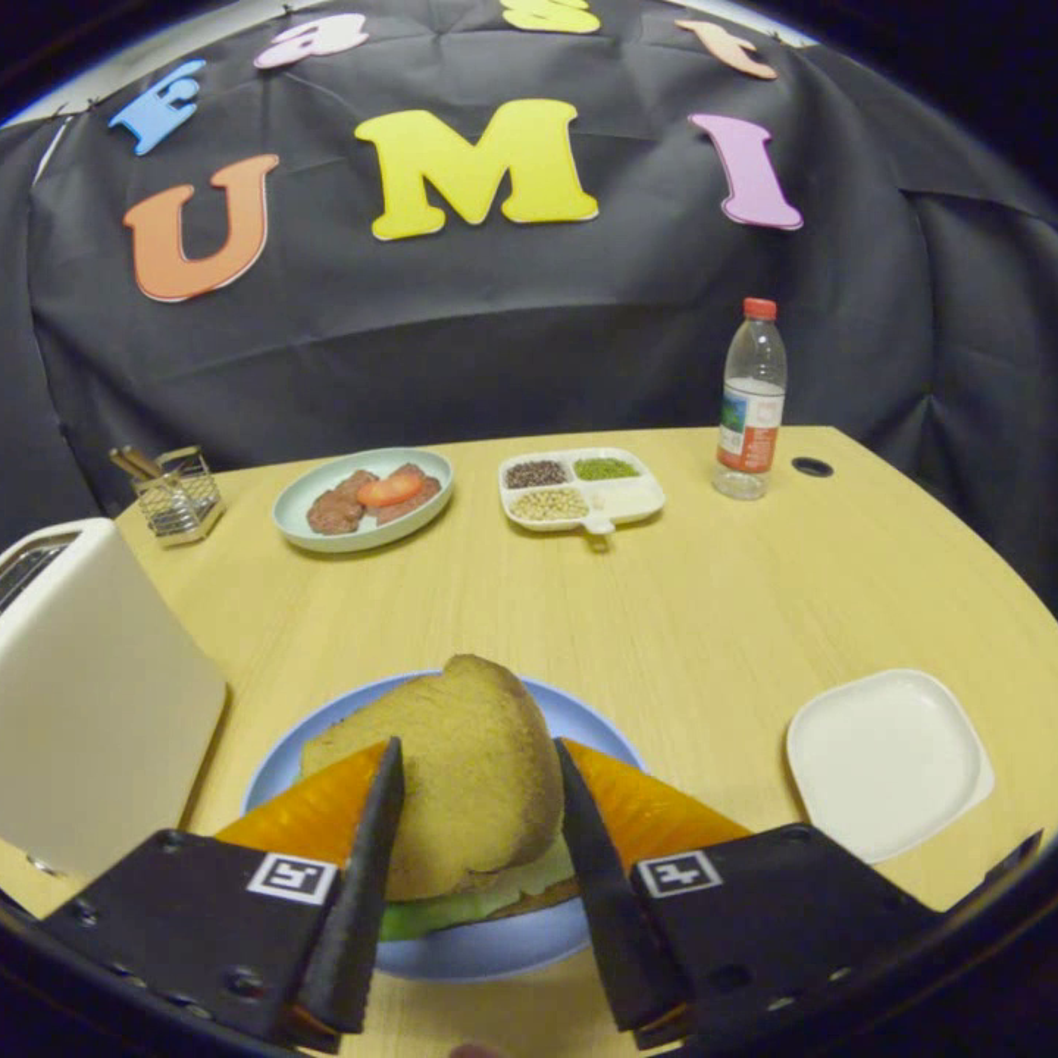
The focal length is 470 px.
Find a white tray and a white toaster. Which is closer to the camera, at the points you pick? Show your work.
White tray: pixel (622, 497), depth ≈ 45.1 cm
White toaster: pixel (112, 681), depth ≈ 16.7 cm
Compare the depths: 16.7 < 45.1
Closer: white toaster
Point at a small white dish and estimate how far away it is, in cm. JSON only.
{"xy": [379, 460], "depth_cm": 57.6}
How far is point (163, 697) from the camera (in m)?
0.20
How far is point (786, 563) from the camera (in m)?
0.35
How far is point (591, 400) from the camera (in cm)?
72.8
